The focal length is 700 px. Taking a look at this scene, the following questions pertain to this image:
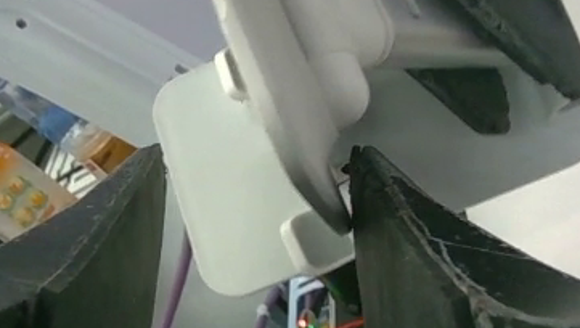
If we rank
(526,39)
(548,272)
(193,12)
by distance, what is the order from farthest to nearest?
(193,12) → (526,39) → (548,272)

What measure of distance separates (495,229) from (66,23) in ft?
0.968

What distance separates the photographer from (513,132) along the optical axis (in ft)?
0.548

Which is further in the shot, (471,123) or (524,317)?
(471,123)

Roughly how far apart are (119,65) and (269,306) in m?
0.249

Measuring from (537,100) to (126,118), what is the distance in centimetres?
25.9

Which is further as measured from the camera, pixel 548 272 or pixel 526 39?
pixel 526 39

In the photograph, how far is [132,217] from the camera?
110mm

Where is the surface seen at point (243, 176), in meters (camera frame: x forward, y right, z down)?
(0.194, -0.013, 0.003)

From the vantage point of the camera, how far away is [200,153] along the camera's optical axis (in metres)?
0.199

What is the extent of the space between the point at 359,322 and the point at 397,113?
0.317 metres

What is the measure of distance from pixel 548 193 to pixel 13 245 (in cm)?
41.1

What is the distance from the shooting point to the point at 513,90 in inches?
6.47

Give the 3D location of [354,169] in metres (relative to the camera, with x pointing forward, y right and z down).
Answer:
(0.142, 0.013, 0.001)

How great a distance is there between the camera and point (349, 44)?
0.434 ft

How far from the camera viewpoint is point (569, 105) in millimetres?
162

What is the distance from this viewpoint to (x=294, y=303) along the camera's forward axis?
0.529m

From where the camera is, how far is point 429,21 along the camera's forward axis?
14.6 centimetres

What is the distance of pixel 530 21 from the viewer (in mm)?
145

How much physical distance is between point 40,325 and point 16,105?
93.0 centimetres

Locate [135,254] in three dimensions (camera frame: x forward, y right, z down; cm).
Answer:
(11.5, -2.5, 1.5)

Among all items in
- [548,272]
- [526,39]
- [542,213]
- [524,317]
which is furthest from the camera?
[542,213]

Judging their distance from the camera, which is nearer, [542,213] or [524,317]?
[524,317]
